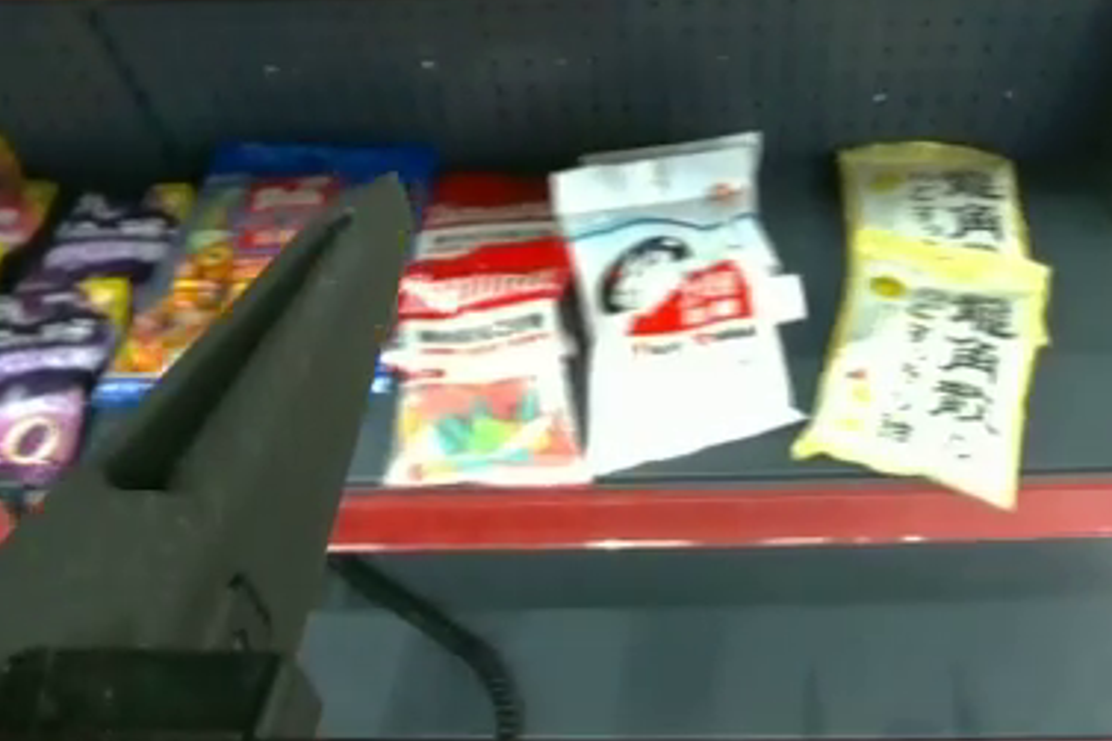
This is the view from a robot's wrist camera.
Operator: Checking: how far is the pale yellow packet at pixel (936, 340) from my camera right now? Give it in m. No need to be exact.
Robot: 0.64
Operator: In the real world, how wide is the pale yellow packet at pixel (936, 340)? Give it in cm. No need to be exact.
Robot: 13
